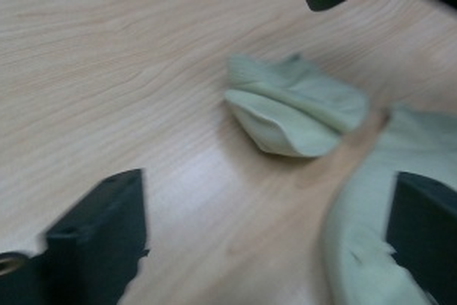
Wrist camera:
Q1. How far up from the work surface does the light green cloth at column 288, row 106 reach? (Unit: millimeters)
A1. 24

